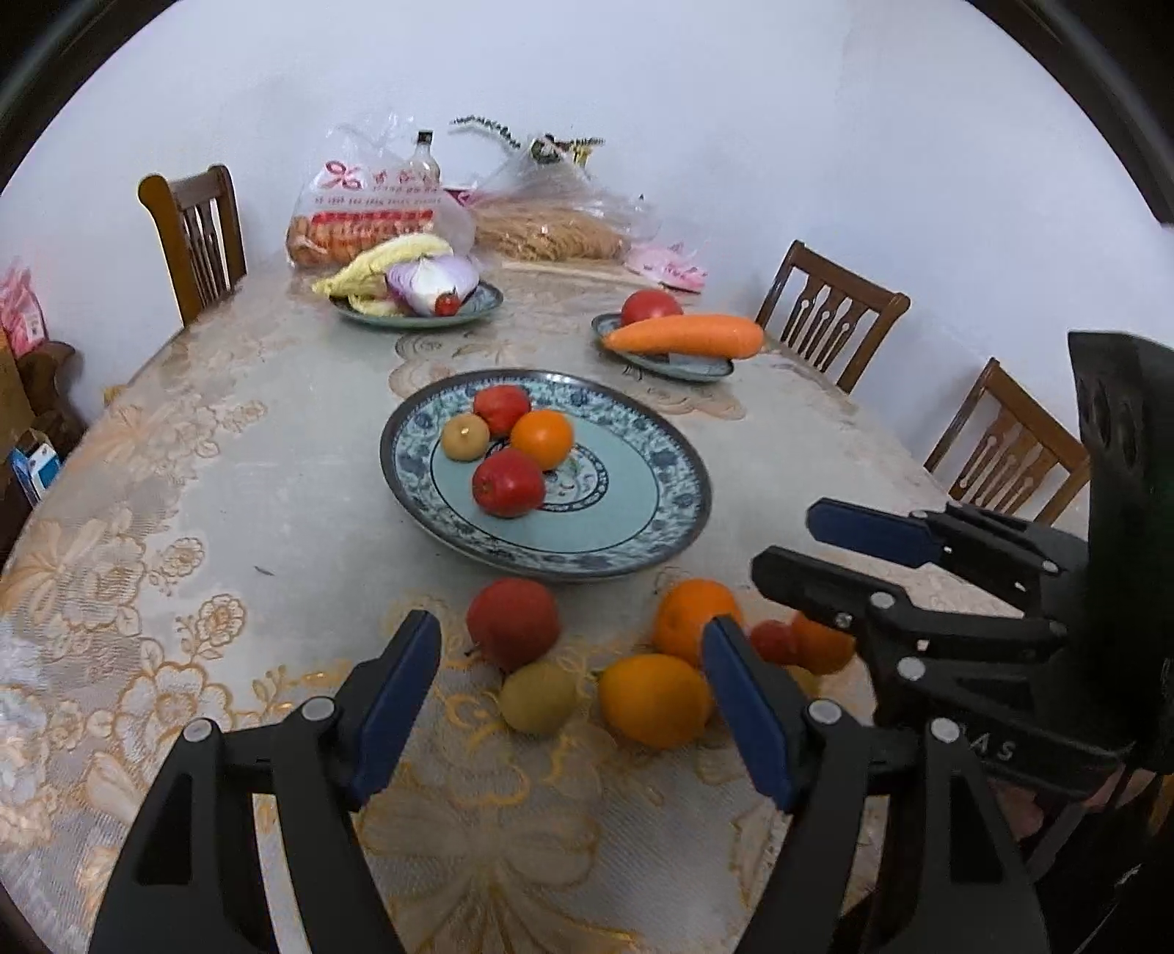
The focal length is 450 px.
In this photo, of the large blue-and-white patterned plate at (629, 498) and the red fruit at (507, 481), the more distant one is the large blue-and-white patterned plate.
The breadth of the small yellowish round fruit at (467, 435) is about 0.025 m.
The real width of the red fruit at (507, 481) is roughly 0.031 m.
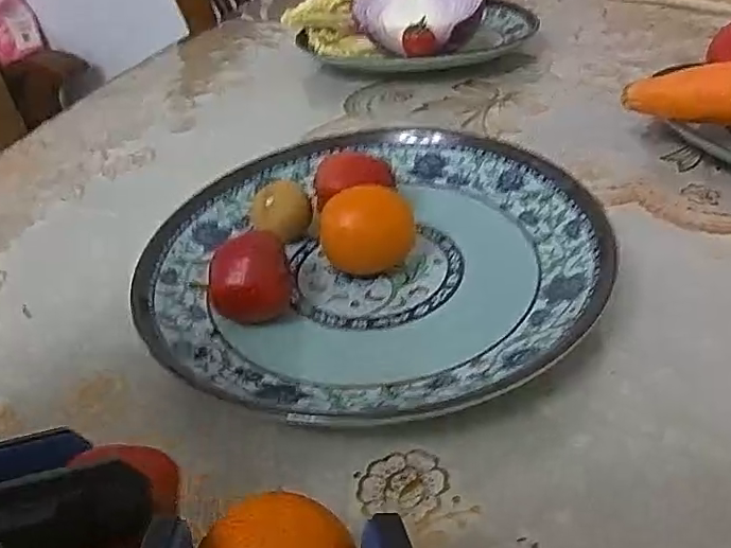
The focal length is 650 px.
The breadth of the red tomato at (246, 268) is about 0.027 m.
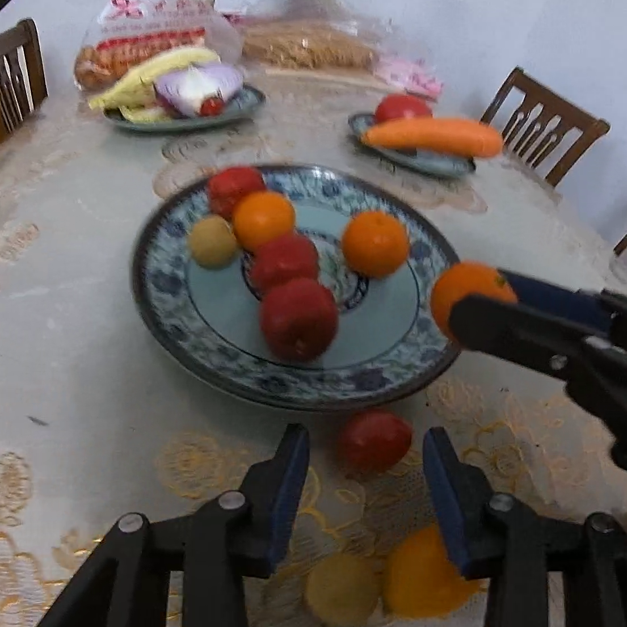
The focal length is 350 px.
The breadth of the orange at (376, 240) is about 0.034 m.
